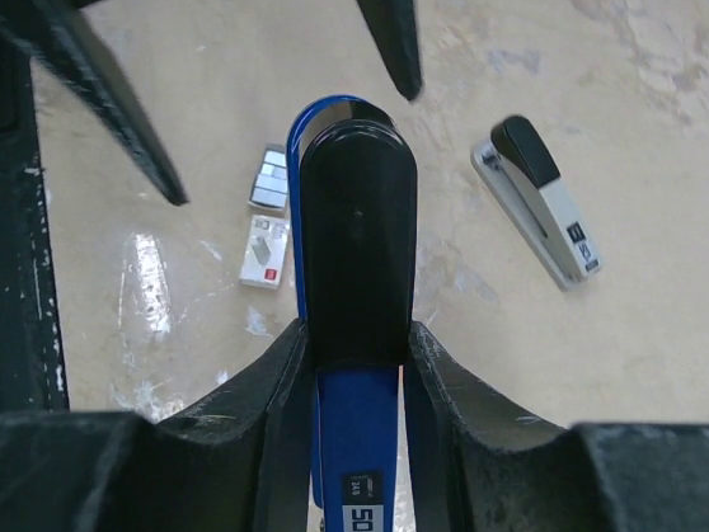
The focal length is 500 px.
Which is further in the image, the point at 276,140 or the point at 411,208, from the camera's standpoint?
the point at 276,140

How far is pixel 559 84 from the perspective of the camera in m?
0.488

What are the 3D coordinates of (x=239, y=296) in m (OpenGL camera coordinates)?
(-0.090, -0.024, -0.393)

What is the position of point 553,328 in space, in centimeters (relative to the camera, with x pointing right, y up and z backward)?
(16.7, -5.2, -41.4)

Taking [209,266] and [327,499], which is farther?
[209,266]

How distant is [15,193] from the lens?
0.393 meters

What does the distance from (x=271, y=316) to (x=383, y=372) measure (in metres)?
0.267

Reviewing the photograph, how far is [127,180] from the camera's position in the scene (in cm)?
41.0

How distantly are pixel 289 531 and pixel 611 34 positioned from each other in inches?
23.18

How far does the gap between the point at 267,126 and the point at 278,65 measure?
6.5 cm

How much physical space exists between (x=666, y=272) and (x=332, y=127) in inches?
17.28

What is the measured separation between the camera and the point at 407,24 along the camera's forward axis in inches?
6.29

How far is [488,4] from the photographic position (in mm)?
508

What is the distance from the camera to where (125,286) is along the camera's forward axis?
1.264ft

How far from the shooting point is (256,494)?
6.4 centimetres

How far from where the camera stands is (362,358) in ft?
0.430

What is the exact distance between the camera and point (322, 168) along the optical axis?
0.109 metres

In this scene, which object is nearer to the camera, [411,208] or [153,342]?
[411,208]

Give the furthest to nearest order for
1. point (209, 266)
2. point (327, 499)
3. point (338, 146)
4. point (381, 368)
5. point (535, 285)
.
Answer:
point (535, 285) → point (209, 266) → point (327, 499) → point (381, 368) → point (338, 146)

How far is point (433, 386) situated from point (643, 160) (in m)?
0.481

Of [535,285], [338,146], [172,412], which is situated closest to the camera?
[338,146]

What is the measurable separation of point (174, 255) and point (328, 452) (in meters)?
0.290

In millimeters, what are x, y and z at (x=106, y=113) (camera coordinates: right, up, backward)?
(-72, 44, -146)
